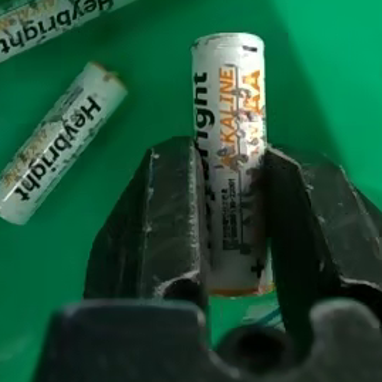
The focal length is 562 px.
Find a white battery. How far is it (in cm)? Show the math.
Pixel: (228, 161)
Edge pixels: (226, 33), (237, 294)
Size in the image = √((237 - 226)² + (294 - 33)²) = 261 px
Real size ≈ 4.8 cm
Depth = focal length · real size / size in the image = 562 · 4.8 / 261 = 10.3 cm
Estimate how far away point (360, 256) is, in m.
0.069
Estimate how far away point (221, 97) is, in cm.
10.2
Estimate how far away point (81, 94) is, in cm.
15.8
